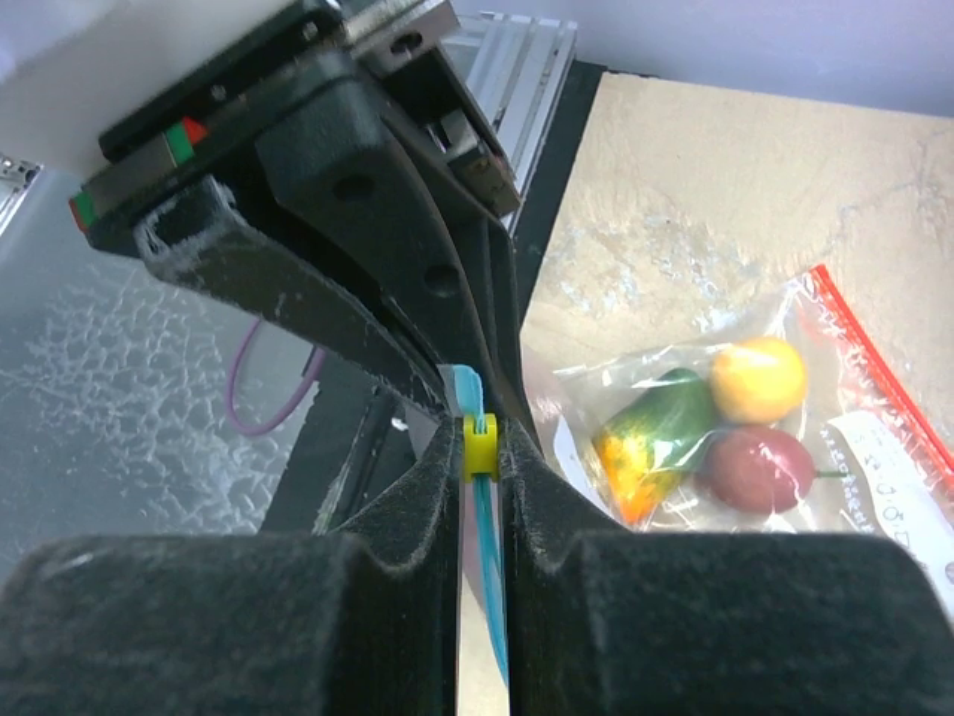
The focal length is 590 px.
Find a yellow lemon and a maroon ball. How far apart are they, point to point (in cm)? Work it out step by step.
Yellow lemon: at (760, 384), depth ≈ 38.6 cm
Maroon ball: at (760, 470), depth ≈ 37.4 cm
Offset in the image plane ≈ 5.5 cm
Depth offset = 38.6 - 37.4 = 1.2 cm
Total distance = √(offset in the image plane² + depth offset²) = √(5.5² + 1.2²) = 5.6 cm
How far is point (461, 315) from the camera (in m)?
0.136
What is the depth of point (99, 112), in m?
0.097
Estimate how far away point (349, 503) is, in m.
0.446
